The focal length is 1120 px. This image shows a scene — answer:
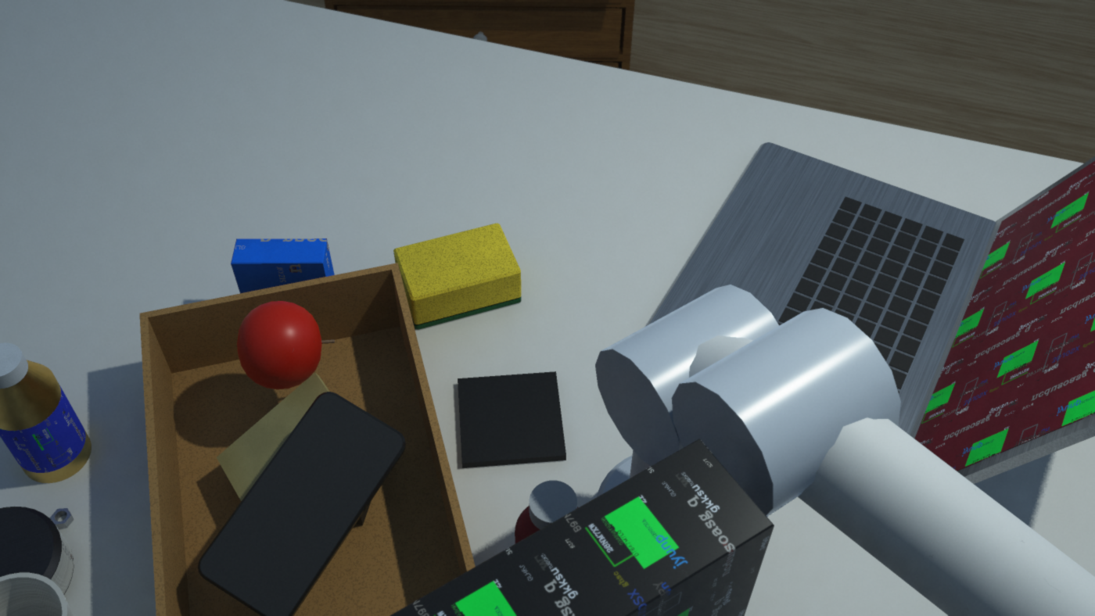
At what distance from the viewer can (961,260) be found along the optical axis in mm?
980

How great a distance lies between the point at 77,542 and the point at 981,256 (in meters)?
0.775

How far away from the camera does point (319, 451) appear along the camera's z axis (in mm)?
763

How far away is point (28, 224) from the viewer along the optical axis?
101.7cm

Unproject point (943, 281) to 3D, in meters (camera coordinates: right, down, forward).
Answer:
(0.341, -0.023, 0.963)

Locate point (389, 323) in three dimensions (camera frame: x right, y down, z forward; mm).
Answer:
(-132, 13, 933)

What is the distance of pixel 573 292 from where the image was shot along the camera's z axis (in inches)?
38.17

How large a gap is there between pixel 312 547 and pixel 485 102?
54.6cm

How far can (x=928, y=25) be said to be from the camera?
103.73 inches

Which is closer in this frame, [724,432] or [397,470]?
[724,432]

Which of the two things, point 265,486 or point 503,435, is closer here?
point 265,486

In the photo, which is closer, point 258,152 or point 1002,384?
point 1002,384

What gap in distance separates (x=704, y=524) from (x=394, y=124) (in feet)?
2.300

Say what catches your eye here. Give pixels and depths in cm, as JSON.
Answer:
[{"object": "tile", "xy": [510, 420], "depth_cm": 87.5}, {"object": "nut", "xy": [60, 513], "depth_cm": 82.5}]

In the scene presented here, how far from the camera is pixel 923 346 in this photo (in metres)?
0.919

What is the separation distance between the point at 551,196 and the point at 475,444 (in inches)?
11.22

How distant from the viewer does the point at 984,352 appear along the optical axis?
0.848 metres

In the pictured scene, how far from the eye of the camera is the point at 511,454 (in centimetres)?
85.5
